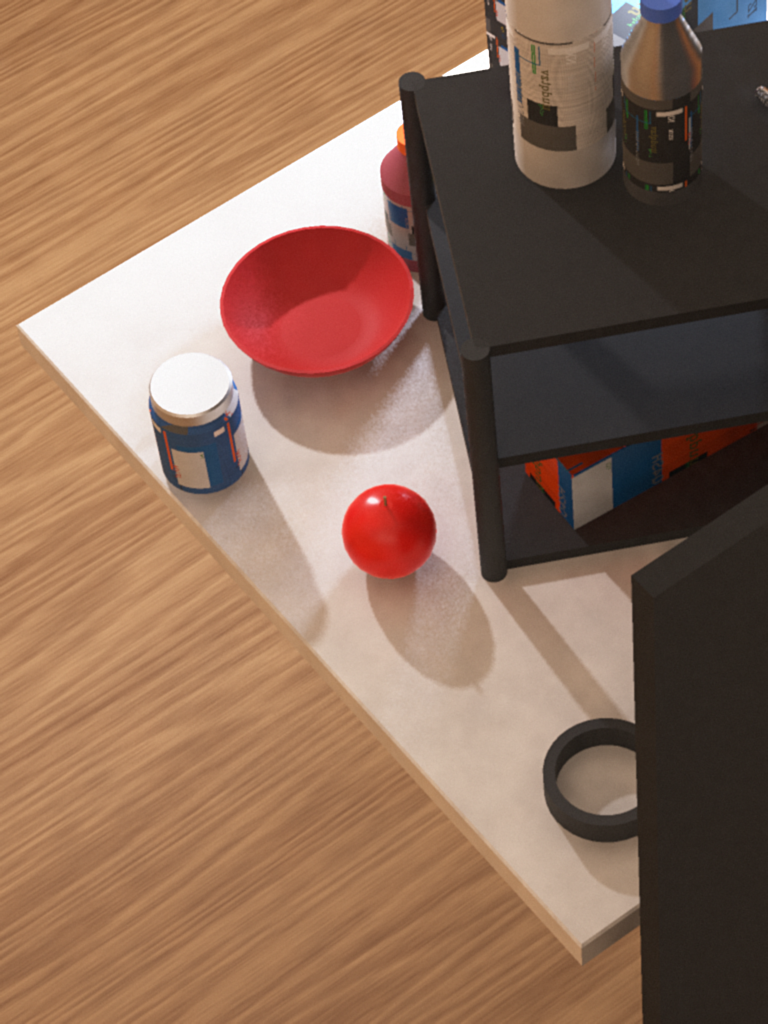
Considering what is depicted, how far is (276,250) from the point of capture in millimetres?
2595

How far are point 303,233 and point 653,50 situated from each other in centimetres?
51.9

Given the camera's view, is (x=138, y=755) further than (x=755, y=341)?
Yes

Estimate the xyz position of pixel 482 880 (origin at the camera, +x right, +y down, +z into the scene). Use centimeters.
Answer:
(10.2, 38.1, 316.9)

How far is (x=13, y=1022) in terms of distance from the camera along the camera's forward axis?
10.213 feet

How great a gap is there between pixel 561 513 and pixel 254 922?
89.1cm

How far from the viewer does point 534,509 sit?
243.4cm

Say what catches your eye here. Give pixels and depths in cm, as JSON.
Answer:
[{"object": "jar", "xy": [198, 423], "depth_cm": 241.0}, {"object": "bowl", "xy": [317, 300], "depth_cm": 259.4}]

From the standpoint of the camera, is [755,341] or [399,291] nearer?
[755,341]

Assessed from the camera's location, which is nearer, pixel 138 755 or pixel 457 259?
pixel 457 259

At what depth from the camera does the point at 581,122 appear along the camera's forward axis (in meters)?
2.23

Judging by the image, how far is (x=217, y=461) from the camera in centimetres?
244.8

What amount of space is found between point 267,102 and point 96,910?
1.17 m

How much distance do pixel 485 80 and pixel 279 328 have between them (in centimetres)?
32.8

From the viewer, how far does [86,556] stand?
11.361 feet

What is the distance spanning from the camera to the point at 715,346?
2.35 meters

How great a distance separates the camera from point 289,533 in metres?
2.45

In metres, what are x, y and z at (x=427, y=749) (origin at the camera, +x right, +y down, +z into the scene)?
(0.033, 0.180, 2.320)
